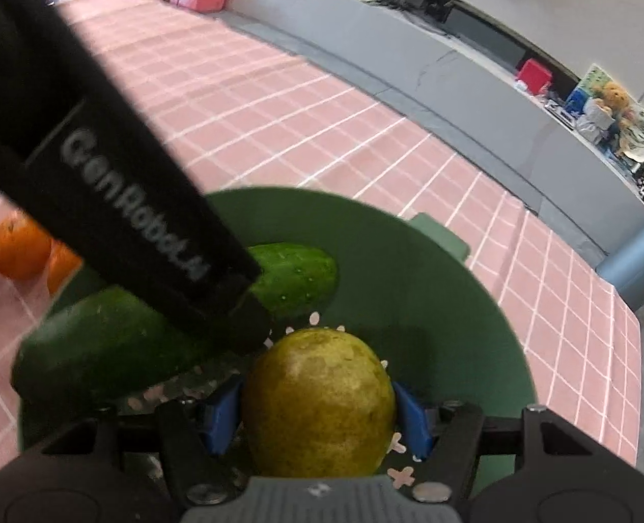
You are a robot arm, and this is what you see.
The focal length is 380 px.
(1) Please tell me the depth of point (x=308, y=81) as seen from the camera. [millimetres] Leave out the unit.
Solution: 443
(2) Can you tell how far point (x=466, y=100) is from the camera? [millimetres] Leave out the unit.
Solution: 1374
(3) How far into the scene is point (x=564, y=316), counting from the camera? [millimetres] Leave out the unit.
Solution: 324
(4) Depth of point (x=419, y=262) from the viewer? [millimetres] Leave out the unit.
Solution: 186
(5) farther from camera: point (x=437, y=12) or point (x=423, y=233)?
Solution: point (x=437, y=12)
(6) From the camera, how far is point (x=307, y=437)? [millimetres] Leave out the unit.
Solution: 100
